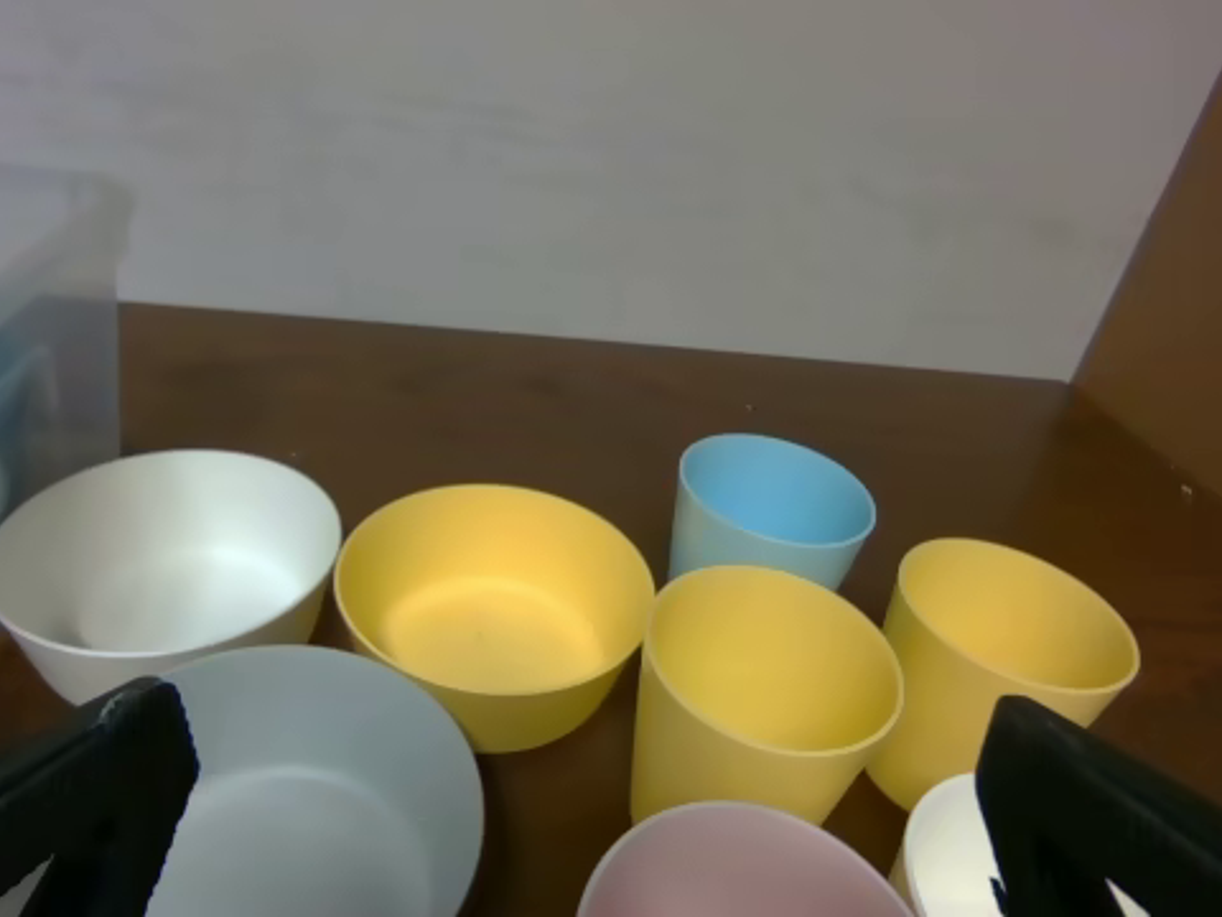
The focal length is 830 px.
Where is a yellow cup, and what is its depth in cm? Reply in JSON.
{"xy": [770, 696], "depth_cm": 28.4}
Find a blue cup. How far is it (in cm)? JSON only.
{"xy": [775, 508], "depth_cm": 35.2}
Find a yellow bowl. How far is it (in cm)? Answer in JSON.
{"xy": [492, 584], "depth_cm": 36.6}
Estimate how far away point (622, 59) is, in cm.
51.8
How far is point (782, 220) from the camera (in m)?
0.583
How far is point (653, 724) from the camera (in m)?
0.235
